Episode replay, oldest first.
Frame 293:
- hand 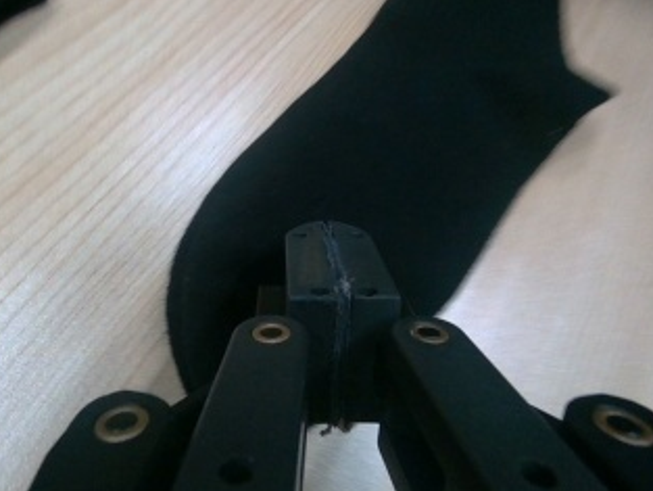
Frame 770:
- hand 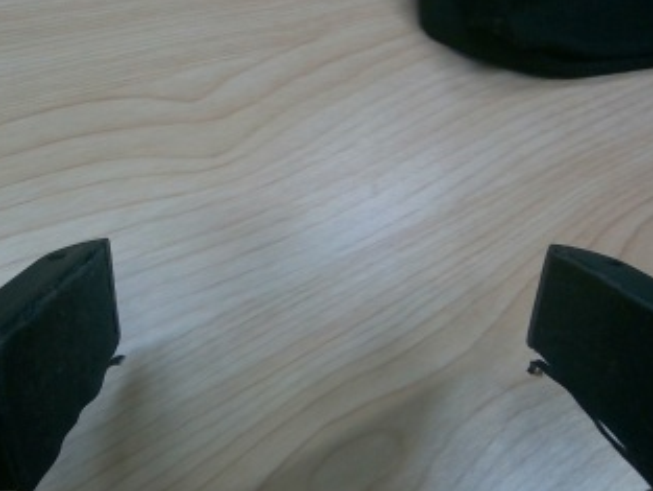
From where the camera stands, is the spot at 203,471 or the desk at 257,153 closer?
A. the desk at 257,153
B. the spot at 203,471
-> B. the spot at 203,471
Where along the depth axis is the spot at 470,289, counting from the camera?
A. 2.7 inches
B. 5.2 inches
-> B. 5.2 inches
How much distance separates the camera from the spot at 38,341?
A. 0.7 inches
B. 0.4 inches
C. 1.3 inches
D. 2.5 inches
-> D. 2.5 inches
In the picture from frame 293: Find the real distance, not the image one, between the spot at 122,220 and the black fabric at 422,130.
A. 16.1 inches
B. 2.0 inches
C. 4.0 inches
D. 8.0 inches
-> C. 4.0 inches
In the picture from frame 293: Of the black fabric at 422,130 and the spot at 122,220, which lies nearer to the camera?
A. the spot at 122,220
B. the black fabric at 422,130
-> A. the spot at 122,220
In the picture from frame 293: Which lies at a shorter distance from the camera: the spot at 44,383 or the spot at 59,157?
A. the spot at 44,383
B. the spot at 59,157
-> A. the spot at 44,383
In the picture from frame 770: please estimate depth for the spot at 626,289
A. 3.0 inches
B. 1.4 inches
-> A. 3.0 inches
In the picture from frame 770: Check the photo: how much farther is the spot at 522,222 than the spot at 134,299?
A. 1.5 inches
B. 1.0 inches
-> A. 1.5 inches
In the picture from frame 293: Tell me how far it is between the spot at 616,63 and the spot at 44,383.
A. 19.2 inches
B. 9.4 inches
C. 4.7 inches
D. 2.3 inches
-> B. 9.4 inches
